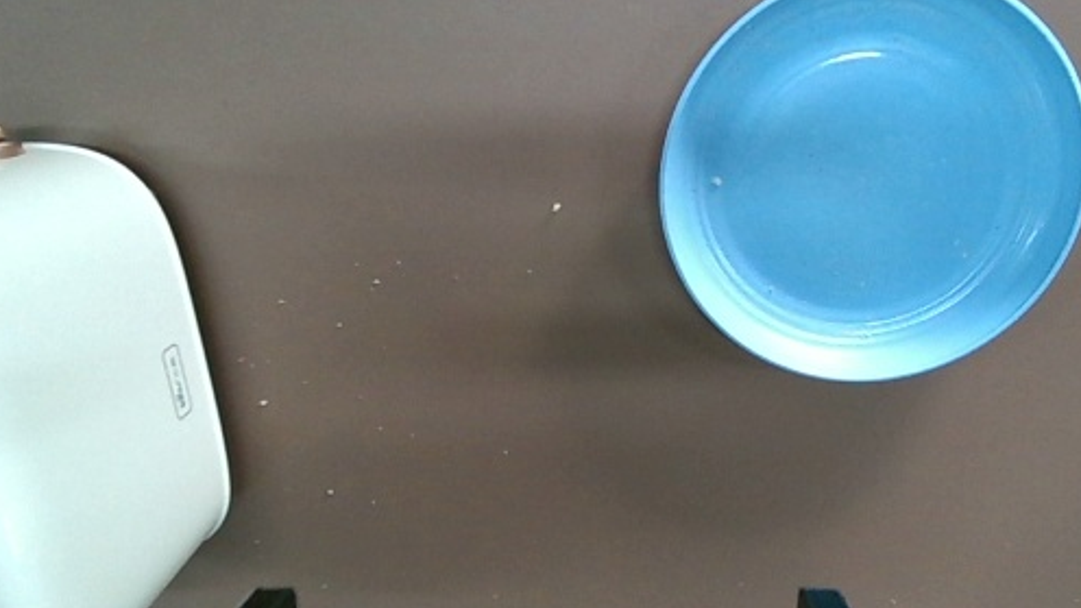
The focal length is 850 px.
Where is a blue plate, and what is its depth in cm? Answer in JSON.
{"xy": [875, 168], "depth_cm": 40.8}
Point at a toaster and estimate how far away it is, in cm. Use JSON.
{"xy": [62, 441], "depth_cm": 33.3}
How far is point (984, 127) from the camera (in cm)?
39.7
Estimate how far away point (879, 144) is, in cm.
40.4
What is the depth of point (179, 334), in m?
0.420
